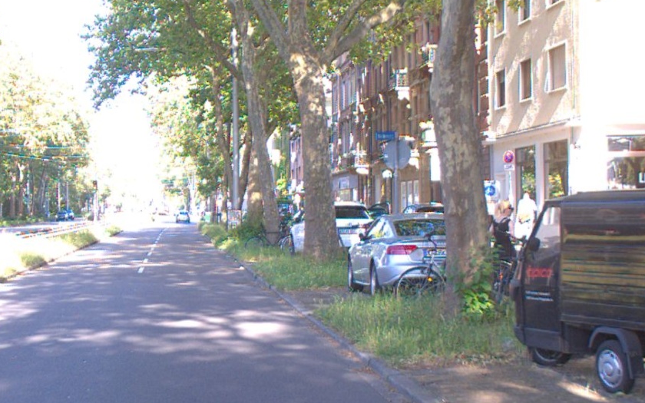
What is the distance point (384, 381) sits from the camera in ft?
36.7

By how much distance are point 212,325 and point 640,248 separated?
780cm

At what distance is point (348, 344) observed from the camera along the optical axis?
46.4 feet

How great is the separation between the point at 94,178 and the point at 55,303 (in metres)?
50.2

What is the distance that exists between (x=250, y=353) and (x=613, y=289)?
4420mm

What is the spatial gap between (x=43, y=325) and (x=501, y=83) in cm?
3896

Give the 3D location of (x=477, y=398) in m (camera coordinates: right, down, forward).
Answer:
(1.17, 1.42, 9.60)

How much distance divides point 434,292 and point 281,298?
7467mm

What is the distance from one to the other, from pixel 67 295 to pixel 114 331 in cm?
651

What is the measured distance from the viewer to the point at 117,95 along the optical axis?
6488 cm

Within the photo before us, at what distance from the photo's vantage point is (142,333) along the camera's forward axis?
15.4 m

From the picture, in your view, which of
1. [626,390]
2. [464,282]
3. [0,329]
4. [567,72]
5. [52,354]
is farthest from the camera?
[567,72]

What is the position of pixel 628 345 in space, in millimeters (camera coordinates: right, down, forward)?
(2391, 1083, 10024)

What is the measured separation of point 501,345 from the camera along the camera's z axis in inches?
480

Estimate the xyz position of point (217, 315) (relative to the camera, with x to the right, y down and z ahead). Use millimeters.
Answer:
(-1539, 1590, 18089)

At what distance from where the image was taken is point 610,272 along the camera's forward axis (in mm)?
10080

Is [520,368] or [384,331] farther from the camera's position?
[384,331]

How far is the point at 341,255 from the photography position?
90.8ft

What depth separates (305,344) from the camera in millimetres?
14167

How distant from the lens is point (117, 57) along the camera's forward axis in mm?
58631

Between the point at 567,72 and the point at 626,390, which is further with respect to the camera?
the point at 567,72

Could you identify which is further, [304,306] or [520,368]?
[304,306]

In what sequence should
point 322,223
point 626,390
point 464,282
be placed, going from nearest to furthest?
point 626,390
point 464,282
point 322,223
